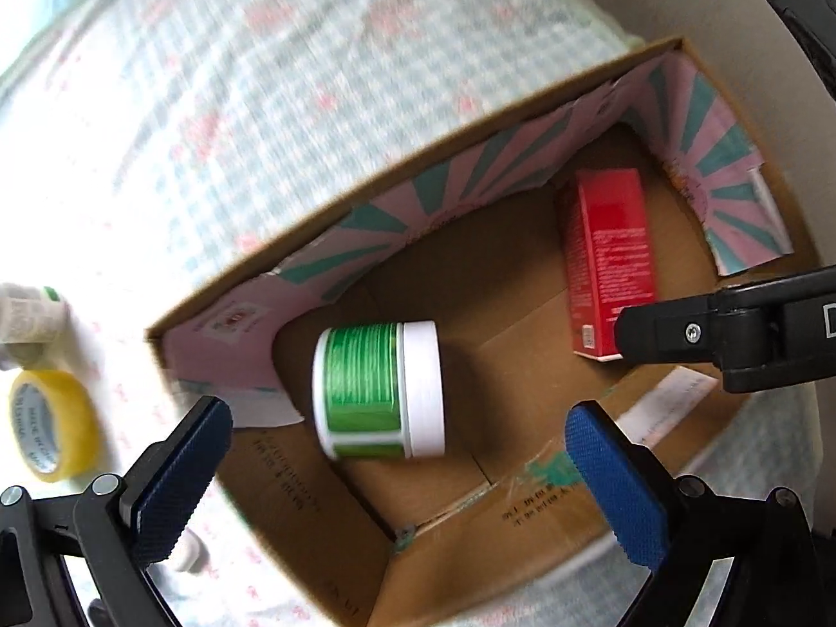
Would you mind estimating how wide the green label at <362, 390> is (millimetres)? The green label at <362, 390> has a width of 31 mm.
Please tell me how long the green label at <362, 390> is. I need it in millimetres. Judging from the image, the green label at <362, 390> is about 47 mm long.
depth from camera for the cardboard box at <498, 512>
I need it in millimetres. The cardboard box at <498, 512> appears at a camera distance of 176 mm.
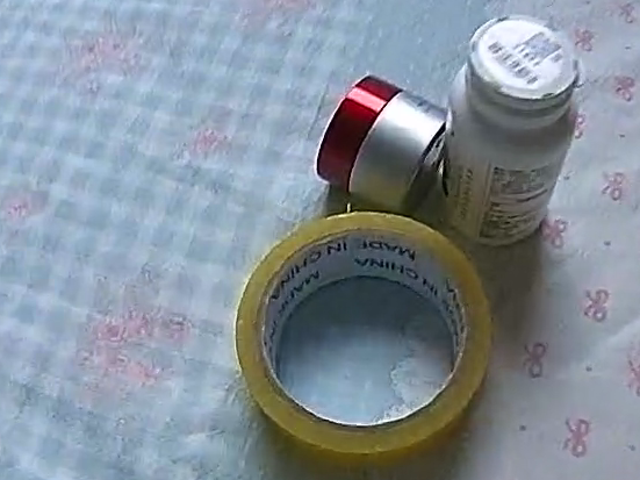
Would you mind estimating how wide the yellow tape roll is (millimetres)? The yellow tape roll has a width of 96 mm.
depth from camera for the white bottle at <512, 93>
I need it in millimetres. The white bottle at <512, 93> appears at a camera distance of 219 mm.
